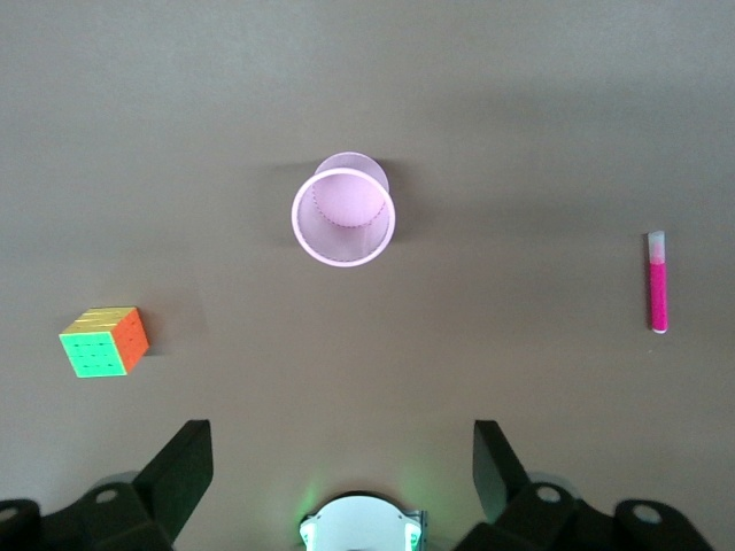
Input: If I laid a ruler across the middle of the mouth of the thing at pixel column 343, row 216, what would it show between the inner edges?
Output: ~8.3 cm
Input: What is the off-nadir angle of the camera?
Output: ~24 deg
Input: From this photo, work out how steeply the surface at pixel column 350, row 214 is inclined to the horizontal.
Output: ~3 deg
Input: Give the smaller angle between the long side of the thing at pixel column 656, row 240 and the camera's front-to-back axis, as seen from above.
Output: ~18 deg
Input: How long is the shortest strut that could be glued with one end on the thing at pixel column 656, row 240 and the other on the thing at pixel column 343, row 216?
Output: ~29.1 cm
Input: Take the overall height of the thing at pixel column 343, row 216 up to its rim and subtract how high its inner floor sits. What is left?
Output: ~8.8 cm
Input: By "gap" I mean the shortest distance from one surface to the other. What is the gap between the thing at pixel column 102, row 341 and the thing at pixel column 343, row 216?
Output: ~25.1 cm
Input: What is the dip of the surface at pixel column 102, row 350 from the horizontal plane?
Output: ~0 deg
